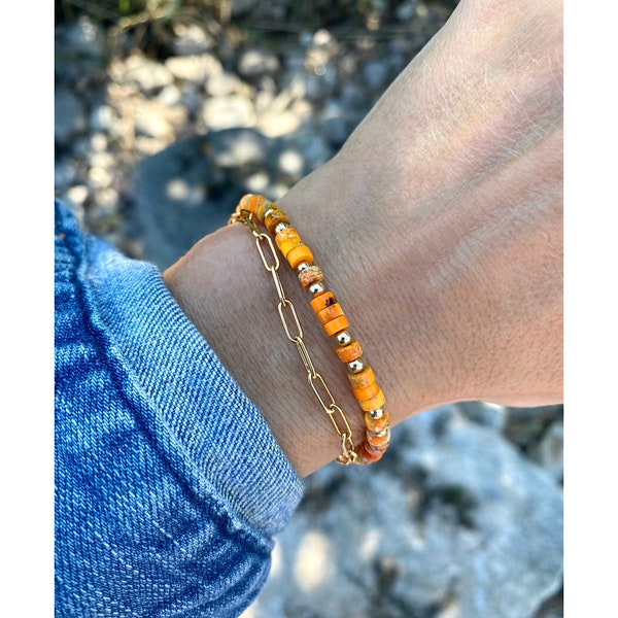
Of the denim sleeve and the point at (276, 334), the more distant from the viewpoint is the point at (276, 334).
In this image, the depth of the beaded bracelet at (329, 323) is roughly 8.4 inches.
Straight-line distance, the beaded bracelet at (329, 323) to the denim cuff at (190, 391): 1.5 inches.
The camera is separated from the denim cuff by 7.8 inches.
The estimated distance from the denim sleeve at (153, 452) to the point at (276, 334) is 1.8 inches.
